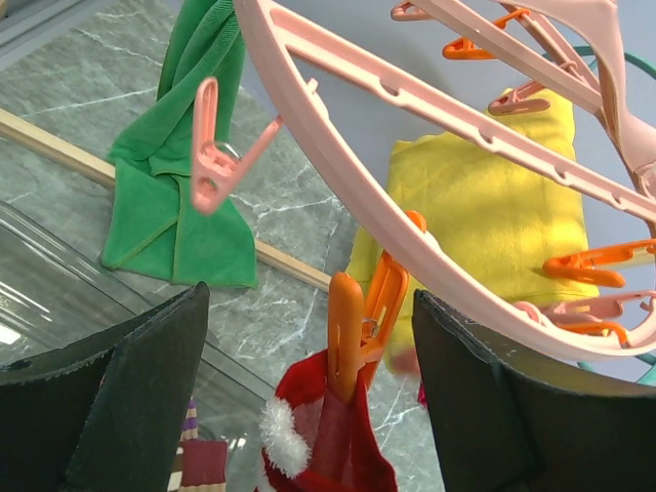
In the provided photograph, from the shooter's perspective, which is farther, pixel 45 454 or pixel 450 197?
pixel 450 197

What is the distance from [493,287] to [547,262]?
4.8cm

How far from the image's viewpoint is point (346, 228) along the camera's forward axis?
0.720 meters

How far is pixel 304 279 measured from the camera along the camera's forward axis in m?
0.615

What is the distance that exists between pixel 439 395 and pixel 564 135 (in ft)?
1.079

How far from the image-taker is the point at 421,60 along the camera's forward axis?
520 millimetres

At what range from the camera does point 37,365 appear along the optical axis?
7.6cm

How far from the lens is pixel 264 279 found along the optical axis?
579mm

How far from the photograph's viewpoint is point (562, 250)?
32.7 cm

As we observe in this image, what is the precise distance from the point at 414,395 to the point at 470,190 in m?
0.485

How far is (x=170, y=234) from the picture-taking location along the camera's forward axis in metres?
0.475

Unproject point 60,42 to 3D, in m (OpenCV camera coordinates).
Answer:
(-0.307, -0.238, 0.459)

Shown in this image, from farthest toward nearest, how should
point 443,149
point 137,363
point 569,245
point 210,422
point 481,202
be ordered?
point 210,422, point 443,149, point 481,202, point 569,245, point 137,363

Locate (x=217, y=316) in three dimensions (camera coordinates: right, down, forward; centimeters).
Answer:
(-14.0, 8.7, 51.7)

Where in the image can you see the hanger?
(461,112)

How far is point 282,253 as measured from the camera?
1.846 ft

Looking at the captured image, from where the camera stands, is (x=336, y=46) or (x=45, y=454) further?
(x=336, y=46)

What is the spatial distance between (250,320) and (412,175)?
287 mm
